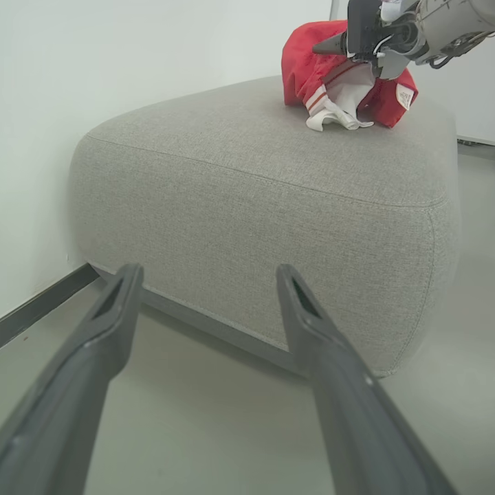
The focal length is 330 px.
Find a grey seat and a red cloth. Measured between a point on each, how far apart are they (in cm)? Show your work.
Grey seat: at (221, 193), depth ≈ 39.8 cm
Red cloth: at (306, 66), depth ≈ 43.6 cm
Gap in the image plane ≈ 21.1 cm
Depth gap = 43.6 − 39.8 = 3.8 cm
Straight-line distance = √(gap in the image plane² + depth gap²) = √(21.1² + 3.8²) = 21.4 cm
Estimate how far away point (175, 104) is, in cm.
56.5
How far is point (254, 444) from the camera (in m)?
0.450
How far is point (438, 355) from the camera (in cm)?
59.1
